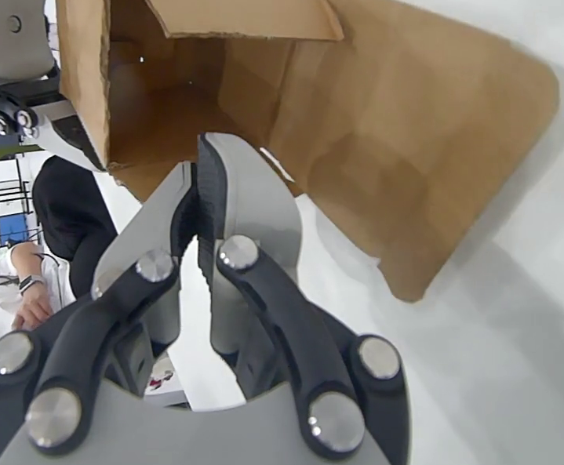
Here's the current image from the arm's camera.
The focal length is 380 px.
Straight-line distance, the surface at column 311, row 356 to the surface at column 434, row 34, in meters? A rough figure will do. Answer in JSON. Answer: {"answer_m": 0.10}
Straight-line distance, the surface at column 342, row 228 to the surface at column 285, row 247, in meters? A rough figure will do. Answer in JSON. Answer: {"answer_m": 0.07}
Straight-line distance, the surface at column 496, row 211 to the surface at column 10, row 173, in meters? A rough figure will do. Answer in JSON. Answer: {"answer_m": 5.96}
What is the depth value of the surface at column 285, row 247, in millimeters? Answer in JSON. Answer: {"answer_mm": 98}
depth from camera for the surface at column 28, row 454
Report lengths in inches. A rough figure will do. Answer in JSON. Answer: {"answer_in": 2}
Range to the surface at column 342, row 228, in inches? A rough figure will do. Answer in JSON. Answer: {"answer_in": 6}
